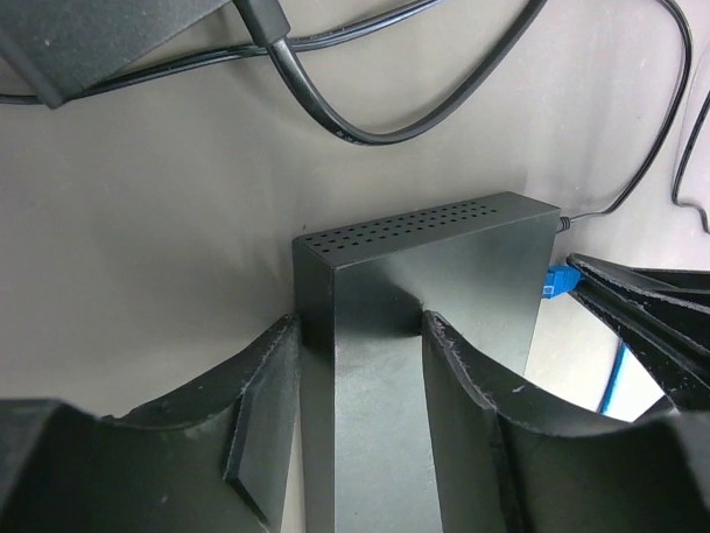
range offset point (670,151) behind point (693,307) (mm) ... 77
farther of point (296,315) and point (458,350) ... point (296,315)
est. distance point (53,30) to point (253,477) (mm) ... 78
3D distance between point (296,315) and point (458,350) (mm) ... 55
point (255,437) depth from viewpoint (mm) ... 87
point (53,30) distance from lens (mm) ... 61
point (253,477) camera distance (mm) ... 85
